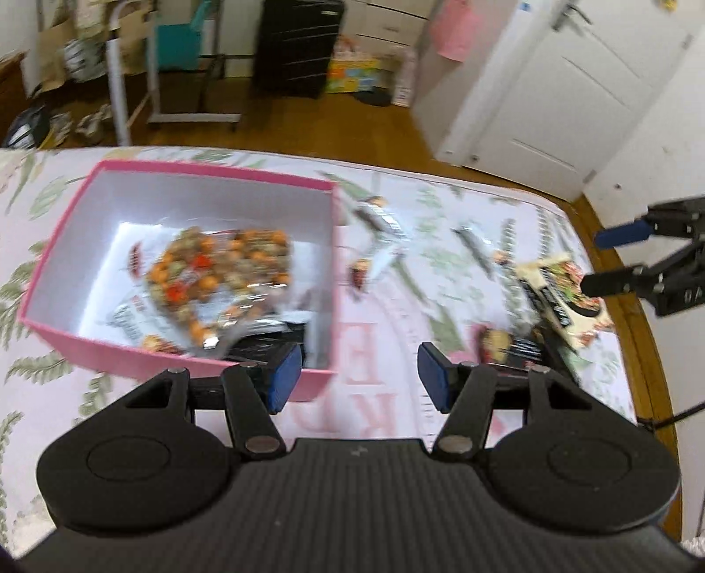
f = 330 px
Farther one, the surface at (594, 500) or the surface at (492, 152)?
Of the surface at (594, 500) and the surface at (492, 152), the one sitting further away is the surface at (492, 152).
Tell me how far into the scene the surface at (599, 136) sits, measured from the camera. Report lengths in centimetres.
In this image, the depth of the surface at (599, 136) is roughly 126.3 centimeters.
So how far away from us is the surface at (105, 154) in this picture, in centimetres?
Along the camera's viewing axis, the surface at (105, 154) is 42.0 centimeters out.
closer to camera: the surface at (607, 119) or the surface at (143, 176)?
Checking the surface at (607, 119) against the surface at (143, 176), the one with less depth is the surface at (143, 176).
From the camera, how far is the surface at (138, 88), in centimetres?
In camera coordinates, the surface at (138, 88) has a depth of 104.0 centimeters.
